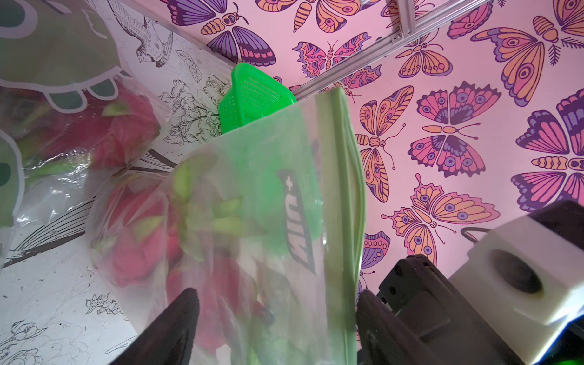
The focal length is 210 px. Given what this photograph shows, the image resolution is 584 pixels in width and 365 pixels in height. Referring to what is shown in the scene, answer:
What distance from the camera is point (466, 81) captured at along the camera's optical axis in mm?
586

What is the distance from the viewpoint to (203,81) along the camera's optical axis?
0.456 meters

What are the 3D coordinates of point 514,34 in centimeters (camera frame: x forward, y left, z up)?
(54.2, -53.0, 33.3)

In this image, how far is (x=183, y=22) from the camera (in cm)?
44.2

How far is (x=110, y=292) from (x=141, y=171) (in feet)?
0.506

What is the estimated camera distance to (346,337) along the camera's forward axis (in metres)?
0.091

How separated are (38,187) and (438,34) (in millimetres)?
864

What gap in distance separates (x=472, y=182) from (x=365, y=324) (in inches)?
25.90

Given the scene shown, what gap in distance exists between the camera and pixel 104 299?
245 millimetres

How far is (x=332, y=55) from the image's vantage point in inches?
26.80

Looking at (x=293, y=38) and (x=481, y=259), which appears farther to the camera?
(x=293, y=38)

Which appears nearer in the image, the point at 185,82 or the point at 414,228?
the point at 185,82

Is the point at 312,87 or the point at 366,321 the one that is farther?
the point at 312,87

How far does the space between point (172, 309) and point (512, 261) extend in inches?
6.04

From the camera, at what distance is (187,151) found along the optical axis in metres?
0.383

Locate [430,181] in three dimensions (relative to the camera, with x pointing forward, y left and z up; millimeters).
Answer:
(625, -387, 4)

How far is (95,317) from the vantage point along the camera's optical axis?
23.5cm

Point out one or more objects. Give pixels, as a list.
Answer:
- bag (314, 142)
